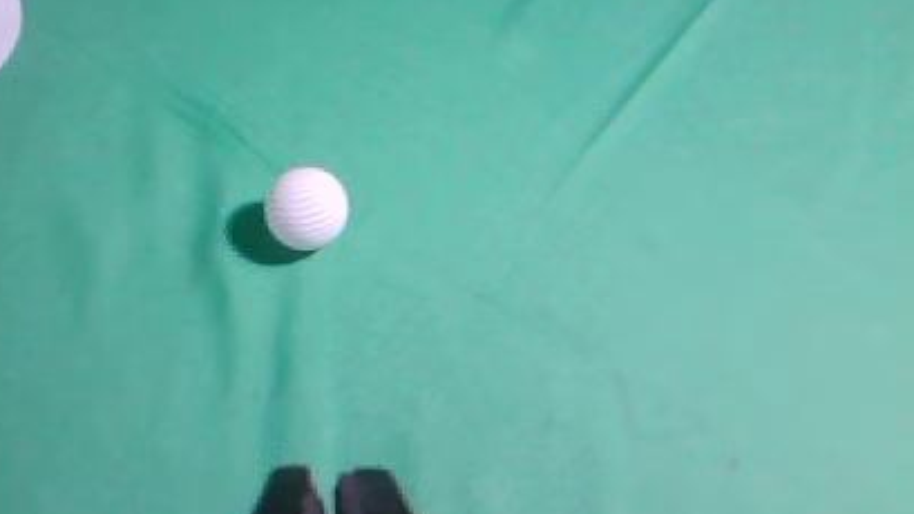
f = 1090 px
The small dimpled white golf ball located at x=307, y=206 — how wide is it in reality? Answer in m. 0.039 m
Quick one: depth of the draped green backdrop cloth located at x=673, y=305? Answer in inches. 20.7 in
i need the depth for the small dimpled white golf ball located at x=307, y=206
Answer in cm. 52.7 cm
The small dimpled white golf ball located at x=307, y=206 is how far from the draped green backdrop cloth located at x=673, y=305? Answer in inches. 7.2 in
